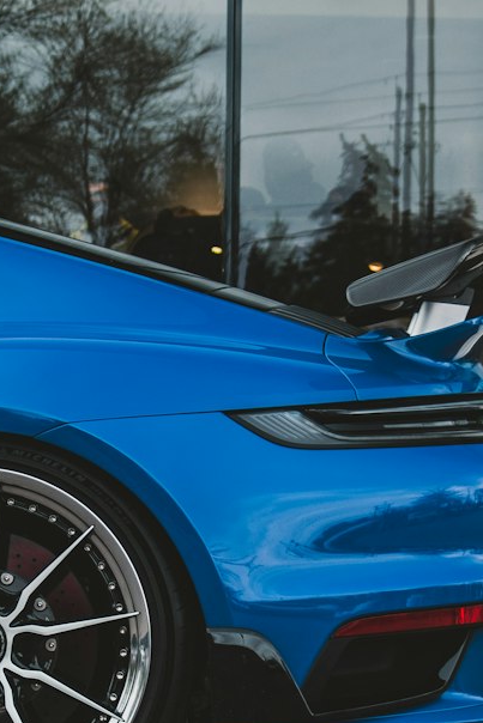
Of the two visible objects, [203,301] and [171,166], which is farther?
[171,166]

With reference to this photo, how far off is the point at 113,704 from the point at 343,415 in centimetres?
75

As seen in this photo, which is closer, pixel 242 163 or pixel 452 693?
pixel 452 693

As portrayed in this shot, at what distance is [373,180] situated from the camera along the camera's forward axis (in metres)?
8.23

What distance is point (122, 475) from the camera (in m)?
3.75

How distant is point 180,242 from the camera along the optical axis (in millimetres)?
8241

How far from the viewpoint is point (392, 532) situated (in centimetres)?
379

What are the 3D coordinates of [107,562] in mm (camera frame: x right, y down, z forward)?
(-269, 403, 3791)

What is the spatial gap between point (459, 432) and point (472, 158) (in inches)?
176

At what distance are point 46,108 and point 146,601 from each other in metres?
4.82

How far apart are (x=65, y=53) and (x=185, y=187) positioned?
2.57ft

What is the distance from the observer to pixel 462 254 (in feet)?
13.5

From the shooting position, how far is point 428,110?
827 cm

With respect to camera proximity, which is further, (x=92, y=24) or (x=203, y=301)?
(x=92, y=24)

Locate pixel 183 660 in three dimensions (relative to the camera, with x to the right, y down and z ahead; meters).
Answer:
(-0.11, 0.60, 3.77)

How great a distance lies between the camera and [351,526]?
12.4ft

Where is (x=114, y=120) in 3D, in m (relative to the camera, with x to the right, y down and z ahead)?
(-0.55, -1.04, 8.28)

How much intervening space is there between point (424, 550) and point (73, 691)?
757 millimetres

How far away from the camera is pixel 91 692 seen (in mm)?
3799

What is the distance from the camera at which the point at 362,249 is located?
27.0ft

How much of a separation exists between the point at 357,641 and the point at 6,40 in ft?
16.7
